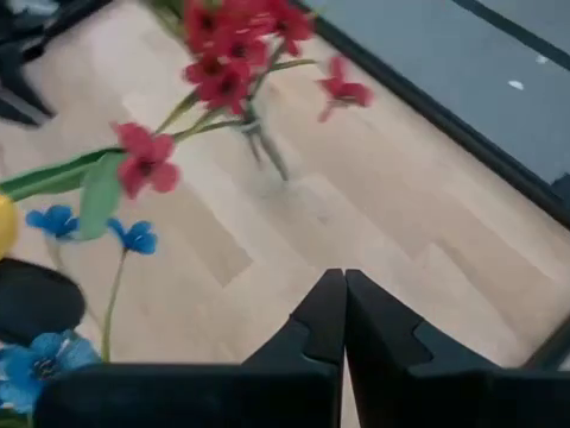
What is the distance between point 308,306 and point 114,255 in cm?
48.0

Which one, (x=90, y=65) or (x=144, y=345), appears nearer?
(x=144, y=345)

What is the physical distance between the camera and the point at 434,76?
5.037 feet

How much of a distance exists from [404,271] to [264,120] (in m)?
0.286

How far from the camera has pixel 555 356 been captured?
0.363m

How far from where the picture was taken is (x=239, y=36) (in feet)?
0.655

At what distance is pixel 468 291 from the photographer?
0.412 metres

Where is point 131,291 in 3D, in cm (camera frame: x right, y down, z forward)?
(-18.7, 9.5, 47.8)

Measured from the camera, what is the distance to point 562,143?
1.332 m

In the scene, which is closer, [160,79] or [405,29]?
[160,79]

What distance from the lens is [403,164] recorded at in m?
0.486

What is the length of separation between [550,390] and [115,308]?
1.659 ft

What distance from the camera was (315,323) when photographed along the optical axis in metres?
0.070

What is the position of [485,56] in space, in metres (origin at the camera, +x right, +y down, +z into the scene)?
(0.841, -0.660, 1.539)

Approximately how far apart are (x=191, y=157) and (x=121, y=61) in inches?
9.49

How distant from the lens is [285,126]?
1.768ft

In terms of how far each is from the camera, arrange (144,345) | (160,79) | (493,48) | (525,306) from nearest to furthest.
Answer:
1. (525,306)
2. (144,345)
3. (160,79)
4. (493,48)
